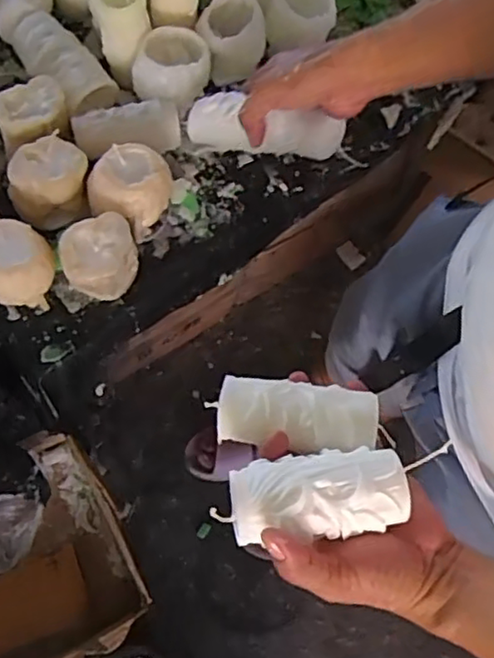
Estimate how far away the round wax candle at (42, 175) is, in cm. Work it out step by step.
Opposite edges: (52, 132), (52, 231)
Actual size ≈ 9.9 cm
Size in pixels = 231 - 132 = 99 px
Focal length ≈ 640 px
Distance from the camera = focal length * actual size / size in pixels = 640 * 9.9 / 99 = 64.0 cm
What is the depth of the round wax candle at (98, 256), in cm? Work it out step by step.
Opposite edges: (108, 211), (108, 301)
Actual size ≈ 8.6 cm
Size in pixels = 301 - 211 = 90 px
Distance from the camera = focal length * actual size / size in pixels = 640 * 8.6 / 90 = 61.2 cm
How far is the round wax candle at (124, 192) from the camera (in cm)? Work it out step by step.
Opposite edges: (140, 143), (96, 215)
Actual size ≈ 8.4 cm
Size in pixels = sqrt((140 - 96)^2 + (215 - 143)^2) = 84 px
Distance from the camera = focal length * actual size / size in pixels = 640 * 8.4 / 84 = 64.0 cm
